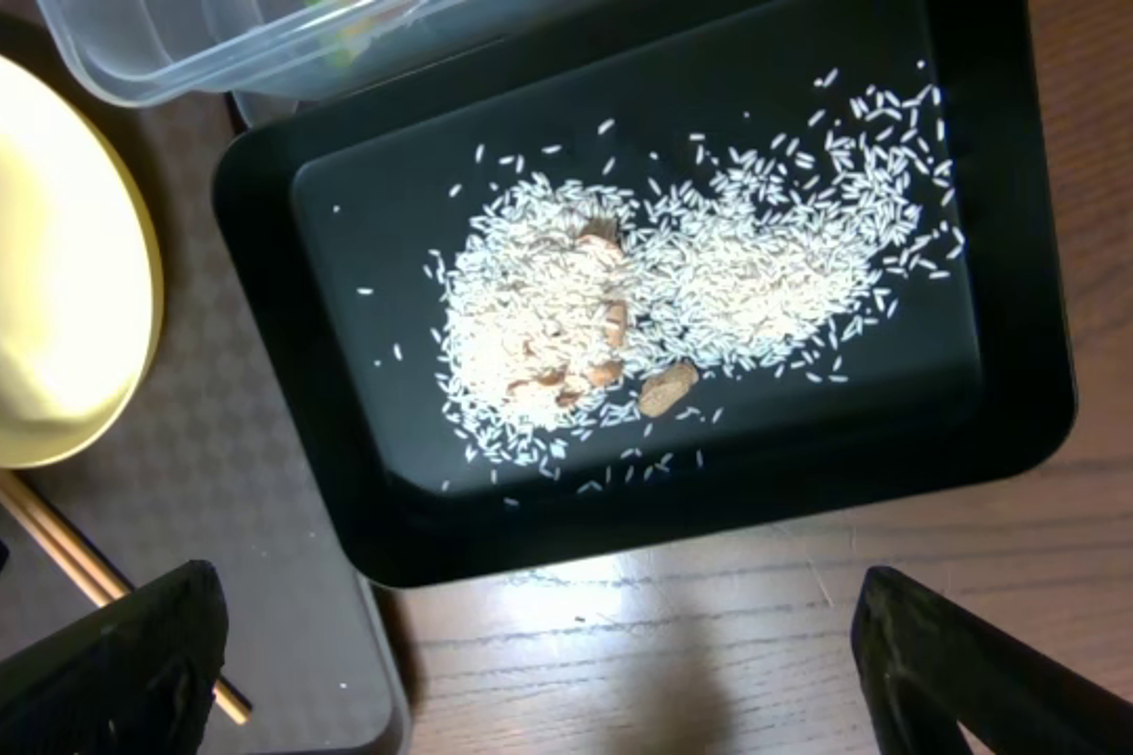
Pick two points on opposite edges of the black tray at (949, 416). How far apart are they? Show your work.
Real size ≈ 27.4 cm
Opposite edges: (266, 342), (1047, 194)
Size in the image = √((1047 - 266)² + (342 - 194)²) = 795 px
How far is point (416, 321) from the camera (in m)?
0.288
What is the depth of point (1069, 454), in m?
0.263
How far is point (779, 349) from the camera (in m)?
0.267
